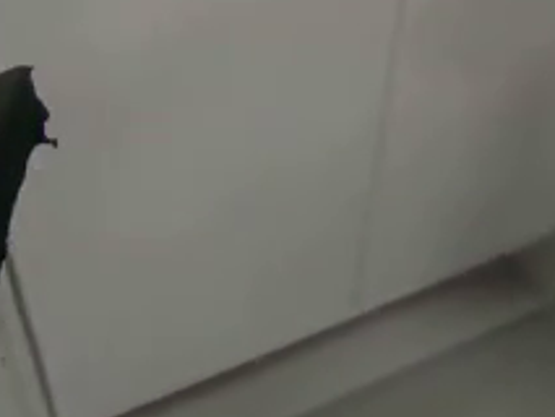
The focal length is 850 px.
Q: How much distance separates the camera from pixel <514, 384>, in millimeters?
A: About 747 millimeters
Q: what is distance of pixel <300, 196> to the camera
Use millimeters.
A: About 485 millimeters
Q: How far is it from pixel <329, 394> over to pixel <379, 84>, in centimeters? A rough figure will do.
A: About 35 centimeters
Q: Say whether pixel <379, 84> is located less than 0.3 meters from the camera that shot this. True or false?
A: False
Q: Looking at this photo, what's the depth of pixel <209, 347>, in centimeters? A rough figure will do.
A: About 55 centimeters
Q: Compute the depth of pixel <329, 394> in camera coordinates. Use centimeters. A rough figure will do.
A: About 72 centimeters
